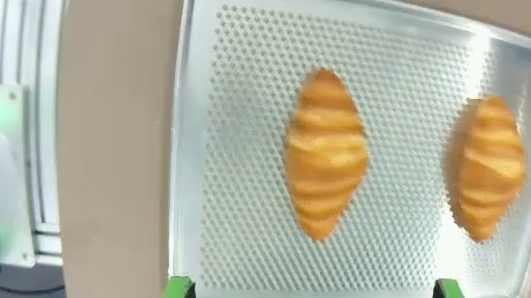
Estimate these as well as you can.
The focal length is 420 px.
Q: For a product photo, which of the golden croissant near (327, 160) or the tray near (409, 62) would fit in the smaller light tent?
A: the golden croissant
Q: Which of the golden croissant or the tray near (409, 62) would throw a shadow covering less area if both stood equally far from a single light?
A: the golden croissant
